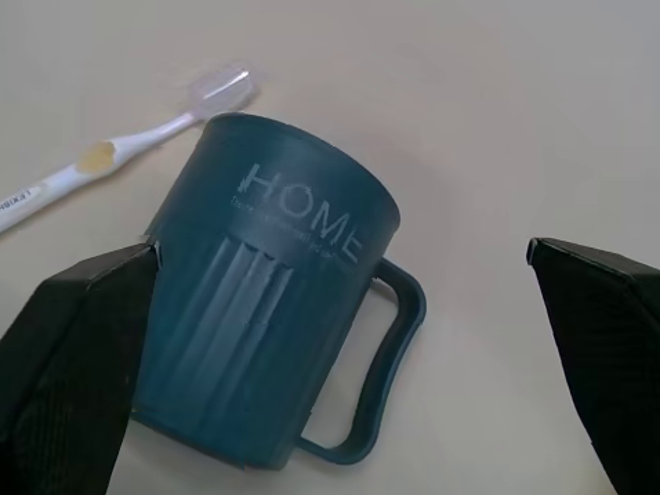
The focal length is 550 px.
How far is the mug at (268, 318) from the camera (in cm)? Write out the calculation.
Physical span ~ 9.4 cm
Edge pixels: (215, 457), (334, 148)
Span in the image = sqrt((334 - 215)**2 + (457 - 148)**2) = 331 px
Depth = focal length * physical span / span in the image = 550 * 9.4 / 331 = 15.6 cm
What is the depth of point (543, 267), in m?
0.097
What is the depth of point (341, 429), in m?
0.182
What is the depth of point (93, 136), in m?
0.229
